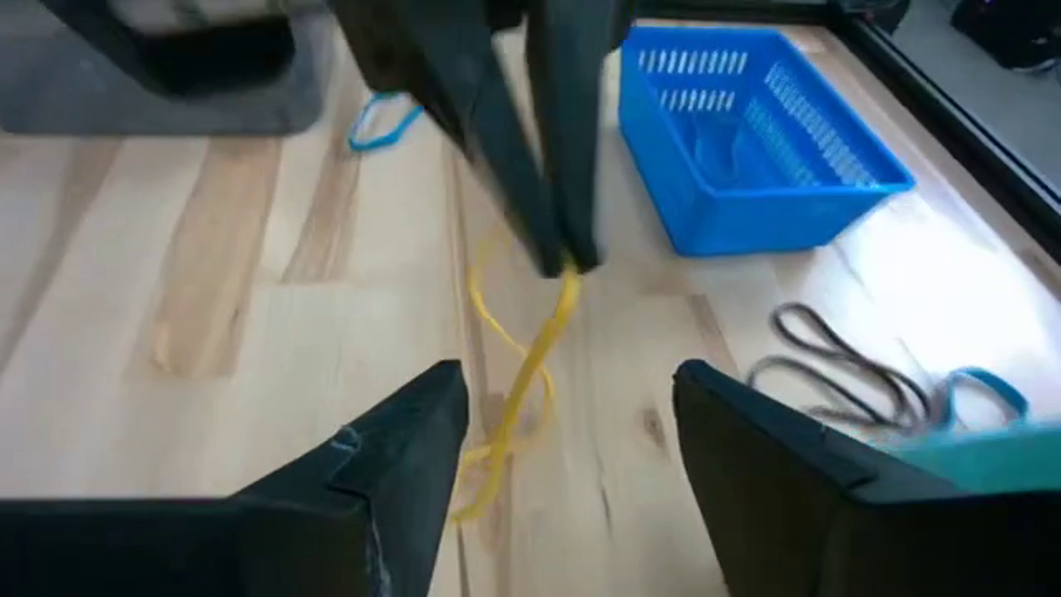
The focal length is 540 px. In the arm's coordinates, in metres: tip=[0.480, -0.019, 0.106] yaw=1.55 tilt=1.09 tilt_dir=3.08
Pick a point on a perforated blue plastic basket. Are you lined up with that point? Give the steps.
Perforated blue plastic basket: pixel (765, 165)
Where the gripper would land, going straight down: (531, 551)
Error right in the image ≈ 0.147 m
Error up in the image ≈ 0.231 m
Image right, in the arm's axes = (cos(yaw), sin(yaw)) = (cos(1.55), sin(1.55)) = (0.021, 1.000)
Image up, in the arm's axes = (-sin(yaw), cos(yaw)) = (-1.000, 0.021)
Move = error right × image right + error up × image up = 0.147 × (0.021, 1.000) + 0.231 × (-1.000, 0.021) = (-0.228, 0.152) m
New position = tip + move = (0.480, -0.019) + (-0.228, 0.152) = (0.252, 0.133) m
Distance to move = √((-0.228)² + 0.152²) = 0.274 m
Lined up (within 0.02 m)? 0.274 ≥ 0.02, so no
